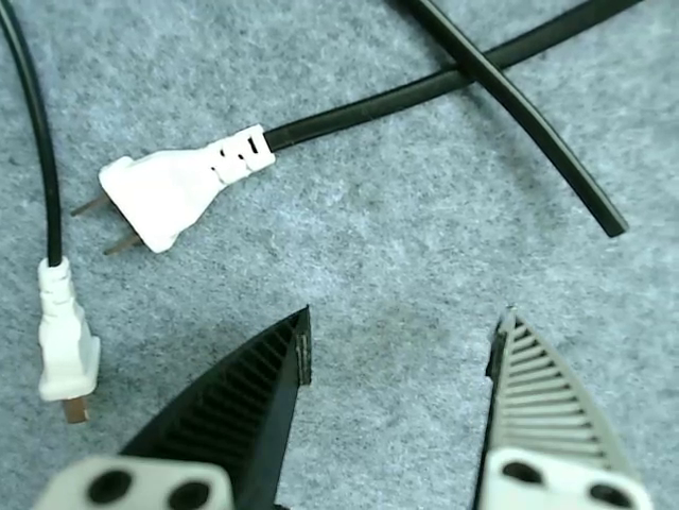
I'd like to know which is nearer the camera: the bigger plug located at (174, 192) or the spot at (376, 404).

The bigger plug located at (174, 192), I think.

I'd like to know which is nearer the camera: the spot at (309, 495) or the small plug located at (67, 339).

The small plug located at (67, 339), I think.

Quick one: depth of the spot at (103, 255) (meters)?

About 0.136 m from the camera.

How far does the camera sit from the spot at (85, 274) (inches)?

The spot at (85, 274) sits about 5.5 in away.

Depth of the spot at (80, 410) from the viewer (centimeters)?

About 14.0 cm from the camera.

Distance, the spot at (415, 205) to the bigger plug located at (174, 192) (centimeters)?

~6.0 cm

